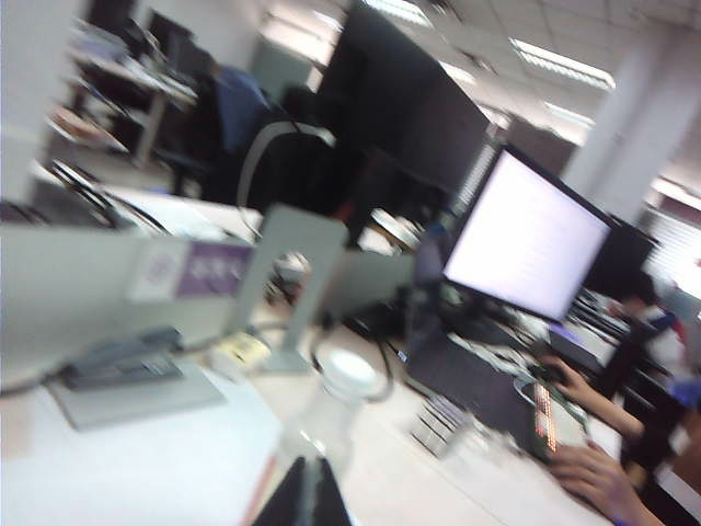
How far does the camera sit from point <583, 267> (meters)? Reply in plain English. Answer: Seen from the camera, point <583, 267> lies at a depth of 1.566 m.
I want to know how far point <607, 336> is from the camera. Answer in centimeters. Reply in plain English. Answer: Measured from the camera, point <607, 336> is 202.7 cm away.
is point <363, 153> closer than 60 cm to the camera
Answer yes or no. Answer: no
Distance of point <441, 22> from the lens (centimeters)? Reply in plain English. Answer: Point <441, 22> has a depth from the camera of 554.8 cm.
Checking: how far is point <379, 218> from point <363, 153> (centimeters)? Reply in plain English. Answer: A straight line from point <379, 218> to point <363, 153> would be 35.9 cm long.
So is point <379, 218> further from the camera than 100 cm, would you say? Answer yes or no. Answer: yes
